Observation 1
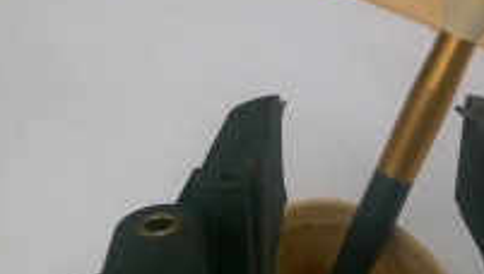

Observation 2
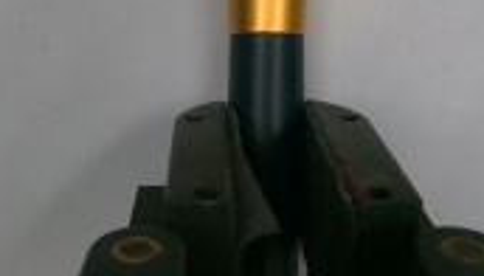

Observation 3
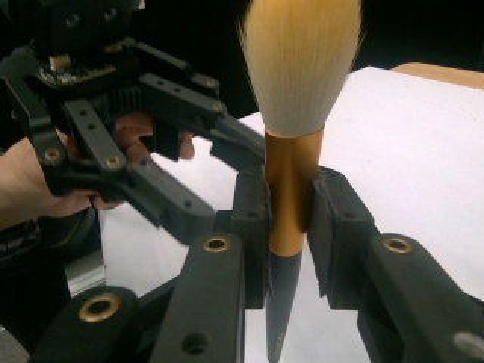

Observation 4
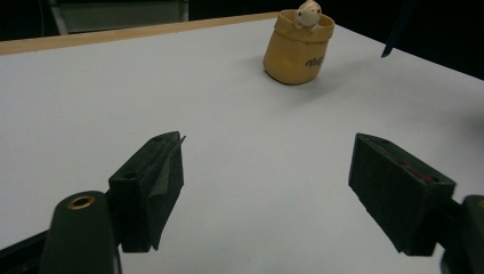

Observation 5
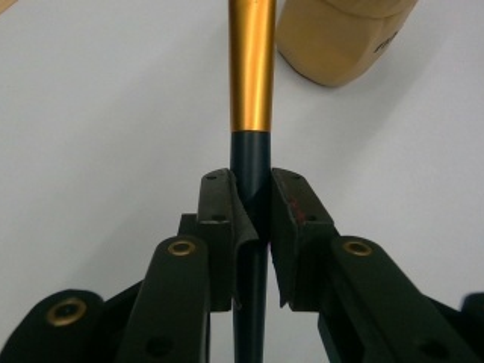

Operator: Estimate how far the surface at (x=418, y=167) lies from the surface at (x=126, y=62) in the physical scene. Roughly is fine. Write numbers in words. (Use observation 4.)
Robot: Fourteen inches.
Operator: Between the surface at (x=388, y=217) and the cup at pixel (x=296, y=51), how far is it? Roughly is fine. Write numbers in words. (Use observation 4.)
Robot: Eleven inches.
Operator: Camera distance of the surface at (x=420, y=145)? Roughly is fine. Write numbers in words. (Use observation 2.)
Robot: Four inches.
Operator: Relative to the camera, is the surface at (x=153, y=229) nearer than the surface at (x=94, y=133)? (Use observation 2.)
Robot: Yes.
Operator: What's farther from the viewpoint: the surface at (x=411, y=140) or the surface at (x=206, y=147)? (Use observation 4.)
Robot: The surface at (x=411, y=140).
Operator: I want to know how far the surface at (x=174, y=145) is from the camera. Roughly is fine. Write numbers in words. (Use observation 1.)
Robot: Twelve inches.
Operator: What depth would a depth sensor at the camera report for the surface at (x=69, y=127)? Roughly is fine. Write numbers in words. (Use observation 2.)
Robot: Four inches.
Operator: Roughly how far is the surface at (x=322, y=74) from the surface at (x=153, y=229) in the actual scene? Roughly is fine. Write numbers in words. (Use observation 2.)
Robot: Two inches.
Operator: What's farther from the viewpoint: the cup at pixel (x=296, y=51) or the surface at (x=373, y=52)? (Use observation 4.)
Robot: The surface at (x=373, y=52).
